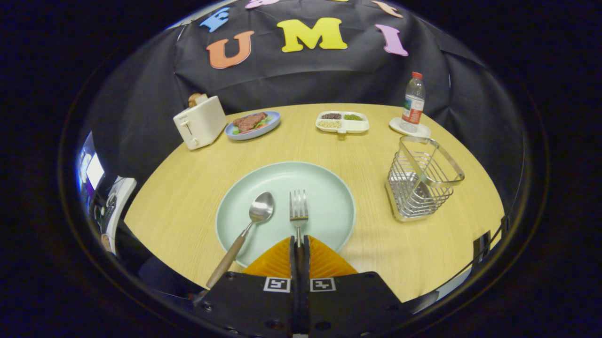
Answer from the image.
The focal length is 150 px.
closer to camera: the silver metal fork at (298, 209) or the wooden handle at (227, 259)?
The wooden handle.

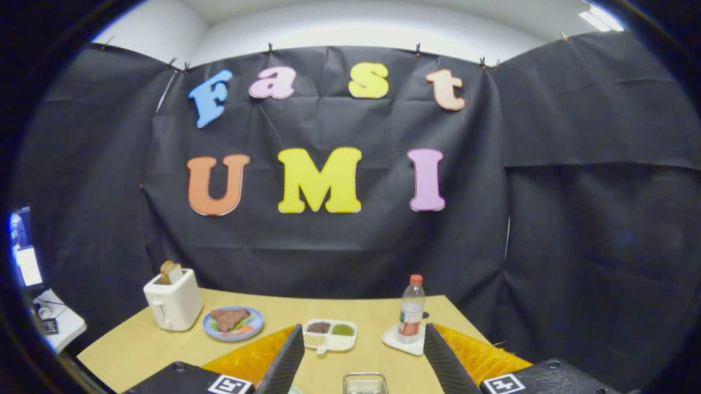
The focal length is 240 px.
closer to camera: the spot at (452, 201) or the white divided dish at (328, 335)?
The white divided dish at (328, 335).

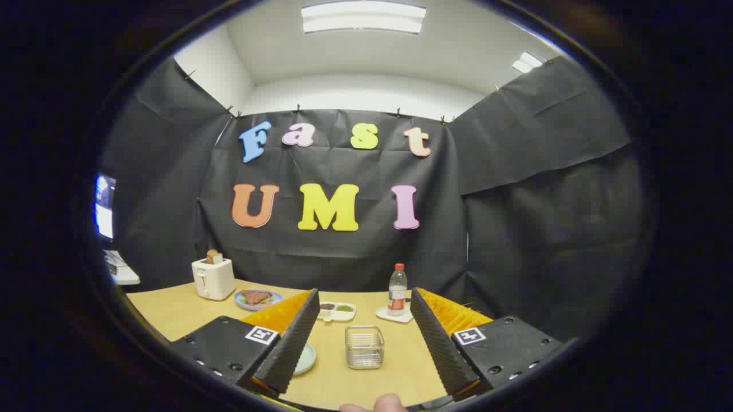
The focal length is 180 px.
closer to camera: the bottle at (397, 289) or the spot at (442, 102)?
The bottle at (397, 289).

